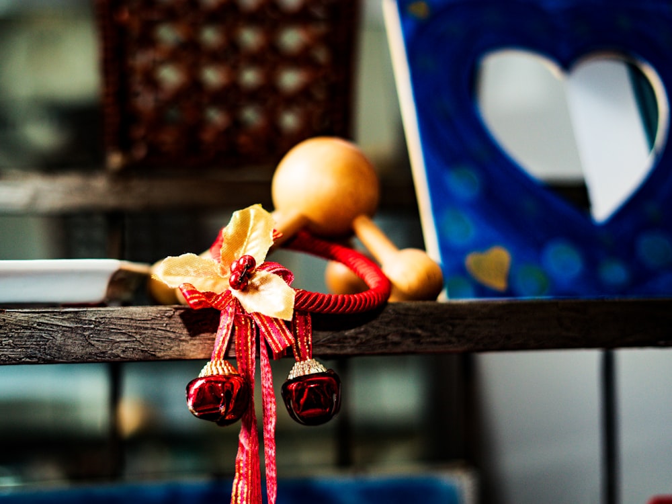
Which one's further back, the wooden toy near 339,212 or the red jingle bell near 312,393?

wooden toy

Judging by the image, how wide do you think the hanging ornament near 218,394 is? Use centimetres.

2.7

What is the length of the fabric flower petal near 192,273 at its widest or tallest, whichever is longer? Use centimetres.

3.1

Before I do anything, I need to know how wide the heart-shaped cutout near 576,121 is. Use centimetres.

8.9

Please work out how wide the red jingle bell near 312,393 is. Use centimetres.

2.5

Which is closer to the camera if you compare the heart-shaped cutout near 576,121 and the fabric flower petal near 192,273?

fabric flower petal

